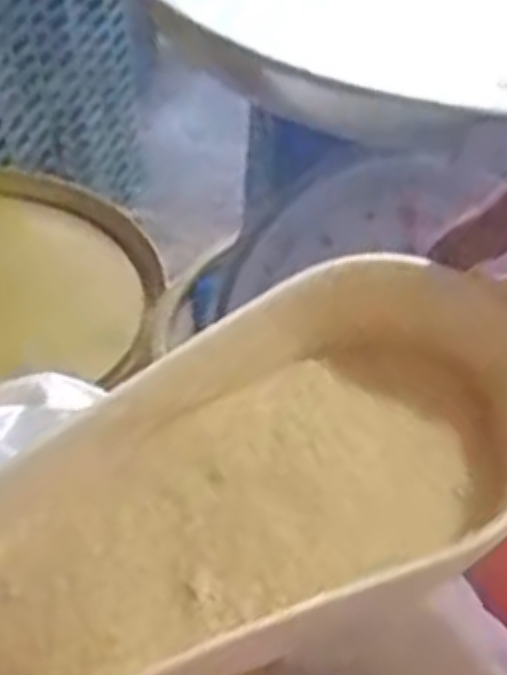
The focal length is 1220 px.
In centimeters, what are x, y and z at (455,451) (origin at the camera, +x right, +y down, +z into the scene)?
(5.7, 3.2, 34.3)

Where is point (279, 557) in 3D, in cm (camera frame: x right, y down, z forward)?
(0.7, 6.0, 33.0)

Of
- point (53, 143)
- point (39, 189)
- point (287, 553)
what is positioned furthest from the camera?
point (53, 143)

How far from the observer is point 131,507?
0.35 meters

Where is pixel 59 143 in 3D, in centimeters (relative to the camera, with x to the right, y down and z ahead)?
(-19.0, -18.8, 126.6)

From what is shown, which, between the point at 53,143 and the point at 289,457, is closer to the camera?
the point at 289,457

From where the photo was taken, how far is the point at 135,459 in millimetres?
354

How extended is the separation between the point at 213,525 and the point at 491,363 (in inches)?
3.53

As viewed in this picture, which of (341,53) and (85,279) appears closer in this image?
(341,53)

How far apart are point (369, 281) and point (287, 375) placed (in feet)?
0.12

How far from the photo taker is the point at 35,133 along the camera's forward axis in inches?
46.25

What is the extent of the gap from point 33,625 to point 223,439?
0.243 feet

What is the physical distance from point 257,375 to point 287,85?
17.6cm

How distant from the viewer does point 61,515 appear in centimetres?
35.0

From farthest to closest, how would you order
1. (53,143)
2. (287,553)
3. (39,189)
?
(53,143) → (39,189) → (287,553)

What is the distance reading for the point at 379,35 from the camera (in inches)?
24.42

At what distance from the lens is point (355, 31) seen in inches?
24.48

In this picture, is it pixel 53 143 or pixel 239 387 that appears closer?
pixel 239 387

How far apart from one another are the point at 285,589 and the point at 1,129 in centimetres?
84.6

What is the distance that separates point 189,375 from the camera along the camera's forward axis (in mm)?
360

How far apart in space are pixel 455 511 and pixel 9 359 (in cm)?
75.2

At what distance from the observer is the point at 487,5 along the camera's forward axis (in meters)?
0.63

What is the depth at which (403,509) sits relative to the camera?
0.33m
